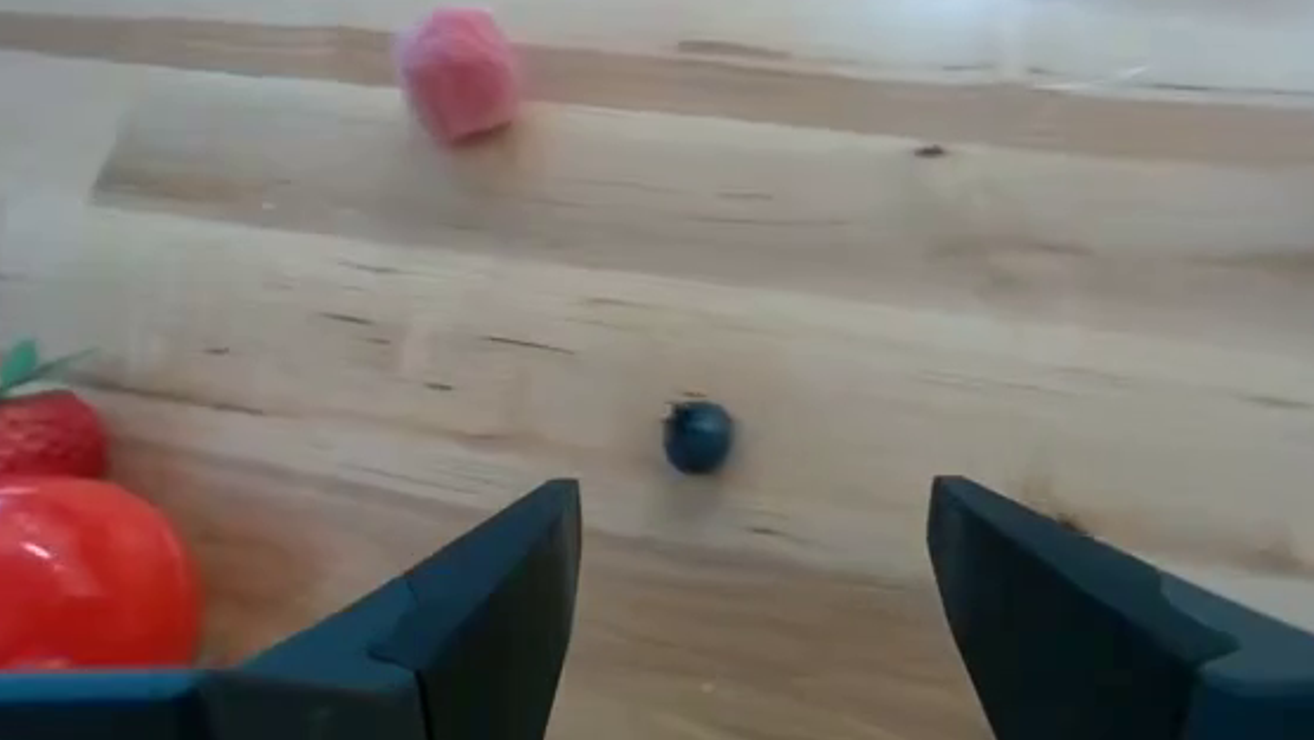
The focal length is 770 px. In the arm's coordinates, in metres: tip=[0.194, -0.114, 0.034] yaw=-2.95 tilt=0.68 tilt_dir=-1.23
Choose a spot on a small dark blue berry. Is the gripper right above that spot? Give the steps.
Small dark blue berry: at (695, 438)
Spot straight below the gripper: (775, 544)
Offset right in the image ≈ -0.016 m
Offset up in the image ≈ 0.019 m
Image right, in the arm's axes = (cos(yaw), sin(yaw)) = (cos(-2.95), sin(-2.95)) = (-0.982, -0.190)
Image up, in the arm's axes = (-sin(yaw), cos(yaw)) = (0.190, -0.982)
Move = offset right × image right + offset up × image up = -0.016 × (-0.982, -0.190) + 0.019 × (0.190, -0.982) = (0.019, -0.016) m
Target = tip + move = (0.194, -0.114) + (0.019, -0.016) = (0.213, -0.130) m
Length of the move = √(0.019² + (-0.016)²) = 0.025 m
Lined up (within 0.02 m)? 0.025 ≥ 0.02, so no
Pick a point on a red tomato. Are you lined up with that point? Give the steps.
Red tomato: at (41, 578)
Spot straight below the gripper: (775, 544)
Offset right in the image ≈ -0.120 m
Offset up in the image ≈ -0.009 m
Image right, in the arm's axes = (cos(yaw), sin(yaw)) = (cos(-2.95), sin(-2.95)) = (-0.982, -0.190)
Image up, in the arm's axes = (-sin(yaw), cos(yaw)) = (0.190, -0.982)
Move = offset right × image right + offset up × image up = -0.120 × (-0.982, -0.190) + (-0.009) × (0.190, -0.982) = (0.116, 0.032) m
Target = tip + move = (0.194, -0.114) + (0.116, 0.032) = (0.310, -0.082) m
Length of the move = √(0.116² + 0.032²) = 0.120 m
Lined up (within 0.02 m)? 0.120 ≥ 0.02, so no
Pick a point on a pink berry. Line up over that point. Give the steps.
Pink berry: at (459, 69)
Spot straight below the gripper: (775, 544)
Offset right in the image ≈ -0.067 m
Offset up in the image ≈ 0.102 m
Image right, in the arm's axes = (cos(yaw), sin(yaw)) = (cos(-2.95), sin(-2.95)) = (-0.982, -0.190)
Image up, in the arm's axes = (-sin(yaw), cos(yaw)) = (0.190, -0.982)
Move = offset right × image right + offset up × image up = -0.067 × (-0.982, -0.190) + 0.102 × (0.190, -0.982) = (0.085, -0.087) m
Target = tip + move = (0.194, -0.114) + (0.085, -0.087) = (0.279, -0.201) m
Length of the move = √(0.085² + (-0.087)²) = 0.122 m
Lined up before the move (within 0.02 m)? 0.122 ≥ 0.02, so no
